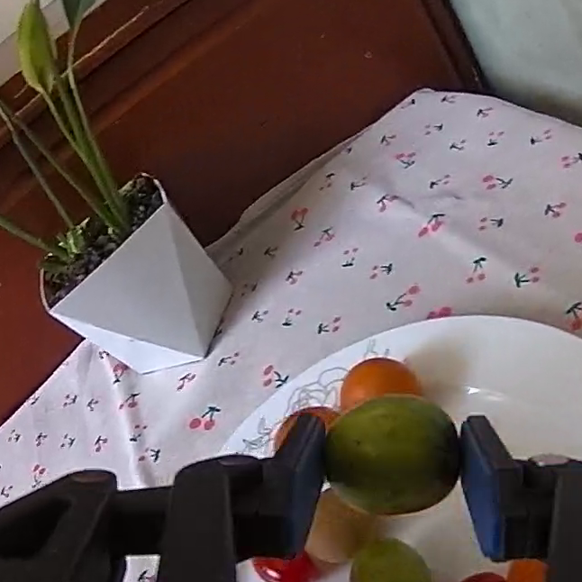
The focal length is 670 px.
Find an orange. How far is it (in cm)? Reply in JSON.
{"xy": [376, 376], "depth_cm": 25.0}
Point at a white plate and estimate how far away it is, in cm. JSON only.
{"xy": [550, 392], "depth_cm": 23.5}
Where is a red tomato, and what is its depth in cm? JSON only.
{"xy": [290, 575], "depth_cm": 22.4}
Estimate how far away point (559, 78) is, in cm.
41.1
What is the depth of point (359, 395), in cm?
24.9
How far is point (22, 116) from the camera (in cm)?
34.1
